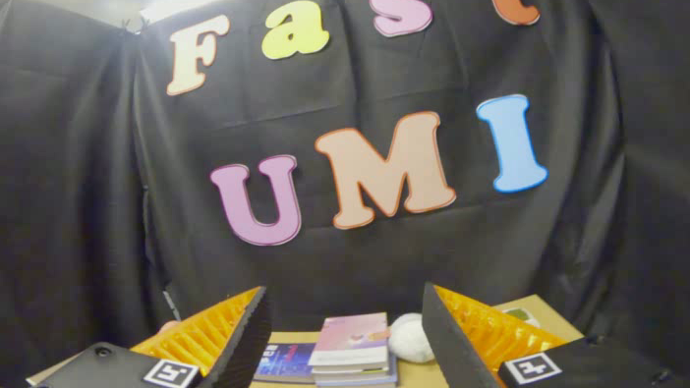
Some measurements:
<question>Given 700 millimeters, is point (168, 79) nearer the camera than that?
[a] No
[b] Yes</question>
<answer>[a]</answer>
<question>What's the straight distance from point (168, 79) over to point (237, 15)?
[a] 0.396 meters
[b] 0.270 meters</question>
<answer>[a]</answer>
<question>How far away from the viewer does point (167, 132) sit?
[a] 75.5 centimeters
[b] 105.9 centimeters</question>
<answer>[b]</answer>
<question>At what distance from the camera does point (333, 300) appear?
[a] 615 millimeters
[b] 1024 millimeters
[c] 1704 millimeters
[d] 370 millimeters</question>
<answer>[b]</answer>
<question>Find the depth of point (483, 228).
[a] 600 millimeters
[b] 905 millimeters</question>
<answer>[b]</answer>
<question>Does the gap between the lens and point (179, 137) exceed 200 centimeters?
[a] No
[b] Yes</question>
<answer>[a]</answer>
